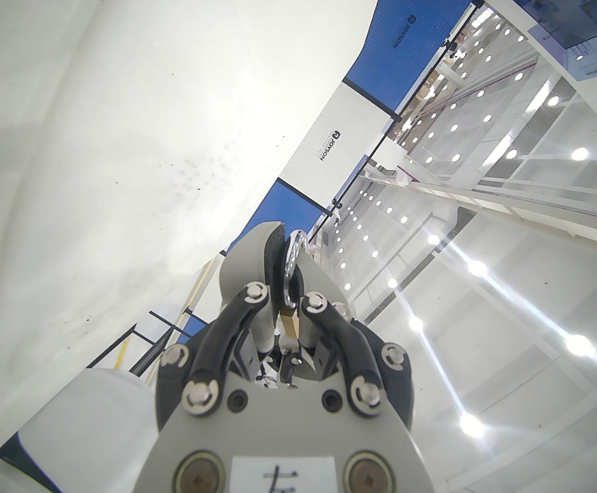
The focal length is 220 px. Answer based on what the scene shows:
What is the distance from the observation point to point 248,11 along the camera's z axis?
4.70 inches

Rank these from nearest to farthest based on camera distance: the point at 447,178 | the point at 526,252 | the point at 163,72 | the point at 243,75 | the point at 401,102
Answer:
the point at 163,72 < the point at 243,75 < the point at 401,102 < the point at 526,252 < the point at 447,178

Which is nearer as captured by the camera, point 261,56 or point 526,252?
point 261,56

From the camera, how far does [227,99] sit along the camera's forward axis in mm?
159

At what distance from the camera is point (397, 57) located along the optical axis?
2.438 meters

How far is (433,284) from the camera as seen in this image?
8304 mm

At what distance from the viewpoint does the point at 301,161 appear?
123.42 inches

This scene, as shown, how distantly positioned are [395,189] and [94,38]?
40.868 feet

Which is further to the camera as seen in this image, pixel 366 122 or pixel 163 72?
pixel 366 122

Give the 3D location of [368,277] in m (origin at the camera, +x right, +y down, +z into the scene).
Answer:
(3.552, 1.348, 10.186)

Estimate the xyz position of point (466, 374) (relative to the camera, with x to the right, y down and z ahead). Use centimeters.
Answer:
(528.0, 380.9, 636.3)

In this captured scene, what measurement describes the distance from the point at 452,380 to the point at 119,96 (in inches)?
366.47

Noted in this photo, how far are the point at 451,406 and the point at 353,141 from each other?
8.155m

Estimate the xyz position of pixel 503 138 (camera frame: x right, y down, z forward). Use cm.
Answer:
(761.7, -390.6, 741.8)

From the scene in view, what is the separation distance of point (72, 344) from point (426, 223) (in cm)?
1094.6

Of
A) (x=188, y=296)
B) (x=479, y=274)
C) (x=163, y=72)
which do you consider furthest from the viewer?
(x=479, y=274)

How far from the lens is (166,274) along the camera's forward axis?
289mm

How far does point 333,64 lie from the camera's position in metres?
0.355

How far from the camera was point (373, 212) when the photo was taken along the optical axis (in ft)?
37.822

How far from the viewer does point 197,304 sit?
5.288 metres

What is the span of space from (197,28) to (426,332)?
9.750m

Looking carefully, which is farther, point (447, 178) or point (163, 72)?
point (447, 178)

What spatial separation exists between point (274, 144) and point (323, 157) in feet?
9.659
